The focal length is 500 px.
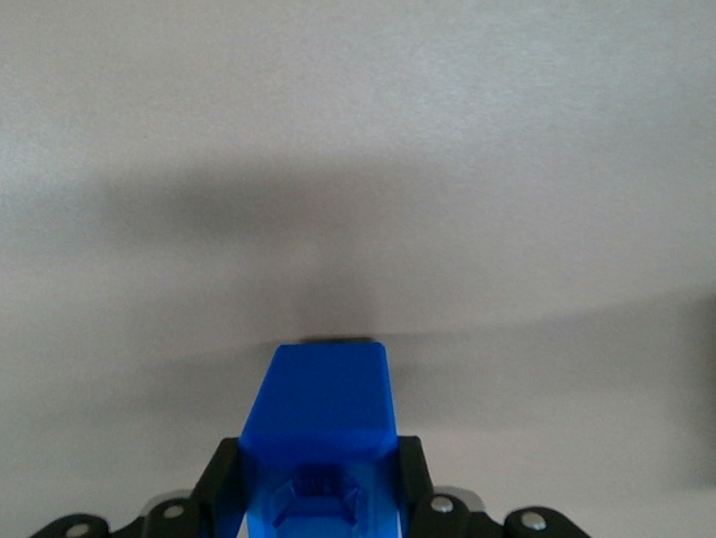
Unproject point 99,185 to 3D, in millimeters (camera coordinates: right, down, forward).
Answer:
(-105, -34, 203)

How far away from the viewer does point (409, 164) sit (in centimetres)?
20.1

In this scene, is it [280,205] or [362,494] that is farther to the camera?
[280,205]

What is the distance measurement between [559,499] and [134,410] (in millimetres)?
204

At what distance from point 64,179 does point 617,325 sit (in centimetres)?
24.1

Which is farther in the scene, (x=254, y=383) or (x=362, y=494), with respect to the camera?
(x=254, y=383)

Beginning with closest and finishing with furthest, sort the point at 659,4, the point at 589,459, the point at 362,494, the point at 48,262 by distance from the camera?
the point at 362,494, the point at 659,4, the point at 48,262, the point at 589,459

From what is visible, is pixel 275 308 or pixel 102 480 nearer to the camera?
pixel 275 308

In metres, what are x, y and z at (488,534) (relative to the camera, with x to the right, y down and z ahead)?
(0.027, 0.055, 0.103)

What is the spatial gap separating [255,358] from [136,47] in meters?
0.134

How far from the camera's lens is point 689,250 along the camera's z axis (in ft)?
0.686

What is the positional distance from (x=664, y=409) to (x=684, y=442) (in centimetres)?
2.0

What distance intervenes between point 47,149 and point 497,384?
0.701 ft

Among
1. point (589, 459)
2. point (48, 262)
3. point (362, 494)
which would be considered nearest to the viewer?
point (362, 494)

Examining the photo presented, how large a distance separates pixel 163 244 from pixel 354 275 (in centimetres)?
8.1

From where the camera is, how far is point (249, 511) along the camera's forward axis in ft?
0.460

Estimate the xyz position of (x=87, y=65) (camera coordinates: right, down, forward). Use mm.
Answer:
(-104, -78, 193)

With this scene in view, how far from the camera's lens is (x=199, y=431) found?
9.05 inches

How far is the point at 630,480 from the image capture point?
0.770ft

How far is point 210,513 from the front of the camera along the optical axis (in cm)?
11.3

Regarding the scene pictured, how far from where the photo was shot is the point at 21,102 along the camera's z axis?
196 millimetres

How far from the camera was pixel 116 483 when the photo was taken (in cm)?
23.7

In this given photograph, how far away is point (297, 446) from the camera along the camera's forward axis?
0.138 metres
